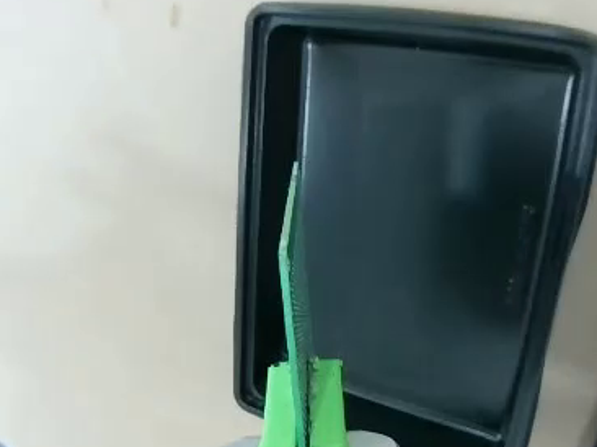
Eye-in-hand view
- Is the spot at <423, 362> farther from the camera than the spot at <185, 349>, or is it the other way around?
- the spot at <185, 349>
- Is the spot at <163, 379> farther from the camera than the spot at <12, 371>, or is it the other way around?
- the spot at <12, 371>
- Is the spot at <480, 110> farther from the camera than the spot at <129, 59>, or is it the other way around?
- the spot at <129, 59>
- For the log: distance between the spot at <423, 362> and the spot at <163, 379>?
- 17.3 centimeters
- how far away is the spot at <129, 59> from the spot at <185, 349>
- 16.8 centimeters
